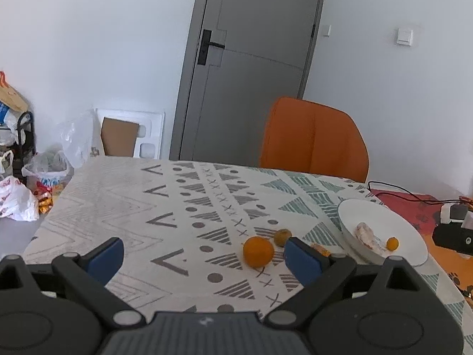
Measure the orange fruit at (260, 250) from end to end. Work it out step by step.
True size ≈ 3.9 cm
Endpoints: (243, 255), (273, 247)
Size in the image = √((273 − 243)² + (255 − 247)²) = 31 px
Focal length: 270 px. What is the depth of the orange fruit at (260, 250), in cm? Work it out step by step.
Distance from the camera = focal length × true size ÷ size in the image = 270 × 3.9 ÷ 31 = 34.0 cm
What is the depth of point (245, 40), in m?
1.56
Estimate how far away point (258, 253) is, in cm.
31.6
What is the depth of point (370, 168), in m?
1.15
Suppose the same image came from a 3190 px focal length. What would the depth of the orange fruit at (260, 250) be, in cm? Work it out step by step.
Distance from the camera = focal length × true size ÷ size in the image = 3190 × 3.9 ÷ 31 = 401.3 cm
